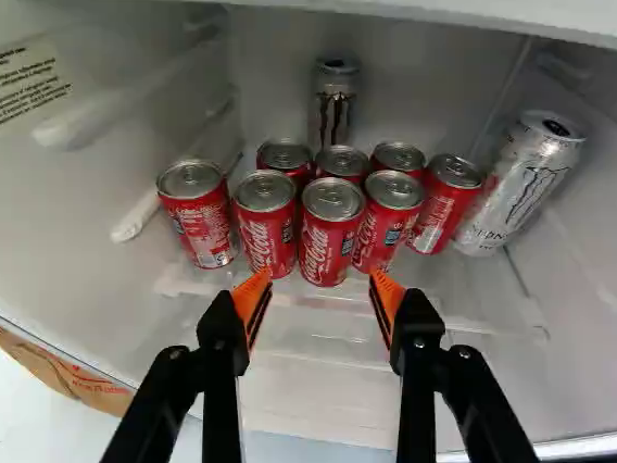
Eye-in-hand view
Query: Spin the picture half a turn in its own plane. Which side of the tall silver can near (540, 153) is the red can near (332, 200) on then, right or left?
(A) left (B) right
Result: B
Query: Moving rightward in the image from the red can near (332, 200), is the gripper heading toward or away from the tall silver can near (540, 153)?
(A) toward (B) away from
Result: A
